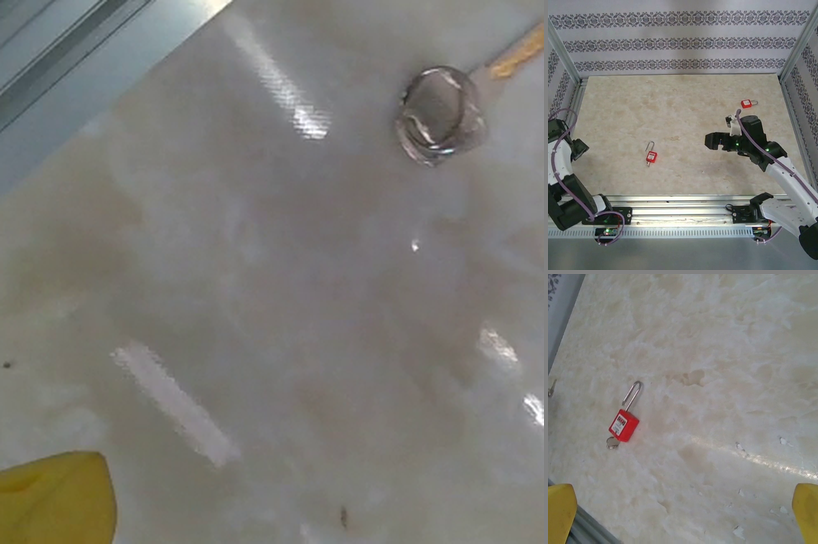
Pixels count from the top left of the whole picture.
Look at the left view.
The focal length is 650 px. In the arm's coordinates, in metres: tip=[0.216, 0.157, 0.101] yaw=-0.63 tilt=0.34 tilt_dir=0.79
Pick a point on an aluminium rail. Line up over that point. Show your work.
Aluminium rail: at (93, 1)
Where the gripper would land: (349, 334)
Error right in the picture ≈ -0.076 m
Error up in the picture ≈ 0.097 m
Picture right, in the arm's axes = (cos(yaw), sin(yaw)) = (cos(-0.63), sin(-0.63)) = (0.808, -0.589)
Picture up, in the arm's axes = (-sin(yaw), cos(yaw)) = (0.589, 0.808)
Move = error right * picture right + error up * picture up = -0.076 * (0.808, -0.589) + 0.097 * (0.589, 0.808) = (-0.004, 0.123) m
Goal = tip + move = (0.216, 0.157) + (-0.004, 0.123) = (0.212, 0.280) m
Length of the move = sqrt((-0.004)^2 + 0.123^2) = 0.123 m
Lined up already (within 0.02 m)? 0.123 >= 0.02, so no
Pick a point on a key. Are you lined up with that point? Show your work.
Key: at (459, 103)
Where the gripper would land: (349, 334)
Error right in the picture ≈ 0.030 m
Error up in the picture ≈ 0.065 m
Picture right, in the arm's axes = (cos(yaw), sin(yaw)) = (cos(-0.63), sin(-0.63)) = (0.808, -0.589)
Picture up, in the arm's axes = (-sin(yaw), cos(yaw)) = (0.589, 0.808)
Move = error right * picture right + error up * picture up = 0.030 * (0.808, -0.589) + 0.065 * (0.589, 0.808) = (0.063, 0.035) m
Goal = tip + move = (0.216, 0.157) + (0.063, 0.035) = (0.279, 0.192) m
Length of the move = sqrt(0.063^2 + 0.035^2) = 0.072 m
Lined up (within 0.02 m)? 0.072 >= 0.02, so no
